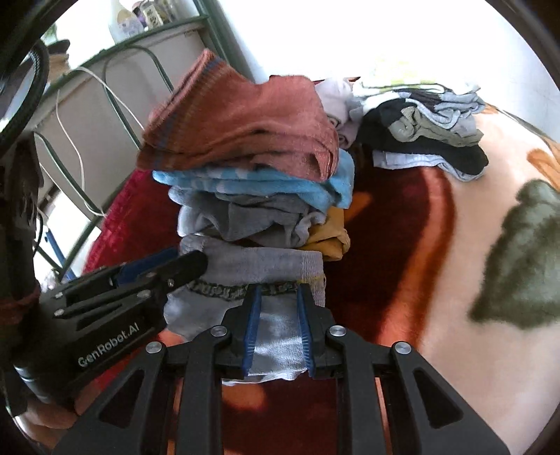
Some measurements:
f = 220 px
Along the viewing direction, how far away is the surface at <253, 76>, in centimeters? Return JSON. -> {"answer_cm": 51.9}
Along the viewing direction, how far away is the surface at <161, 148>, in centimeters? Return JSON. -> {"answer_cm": 12.1}
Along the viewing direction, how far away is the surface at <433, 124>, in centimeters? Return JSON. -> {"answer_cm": 14.4}
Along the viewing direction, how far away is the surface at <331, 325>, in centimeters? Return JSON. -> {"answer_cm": 8.4}
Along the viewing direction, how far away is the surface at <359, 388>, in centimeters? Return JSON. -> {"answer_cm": 4.9}
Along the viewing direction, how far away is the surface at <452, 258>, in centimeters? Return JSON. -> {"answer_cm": 11.6}
